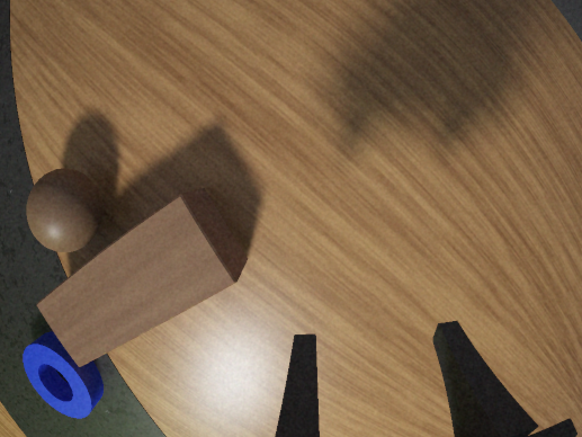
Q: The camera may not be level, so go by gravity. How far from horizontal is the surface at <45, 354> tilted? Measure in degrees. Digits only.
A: 1
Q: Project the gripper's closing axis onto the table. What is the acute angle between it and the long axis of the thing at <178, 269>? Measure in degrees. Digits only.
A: 28
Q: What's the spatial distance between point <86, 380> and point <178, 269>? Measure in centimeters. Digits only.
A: 12
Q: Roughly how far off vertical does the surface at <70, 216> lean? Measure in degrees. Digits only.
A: 41
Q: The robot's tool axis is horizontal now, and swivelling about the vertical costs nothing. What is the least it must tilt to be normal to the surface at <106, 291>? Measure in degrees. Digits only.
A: 90
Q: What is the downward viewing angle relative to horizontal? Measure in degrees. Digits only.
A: 81
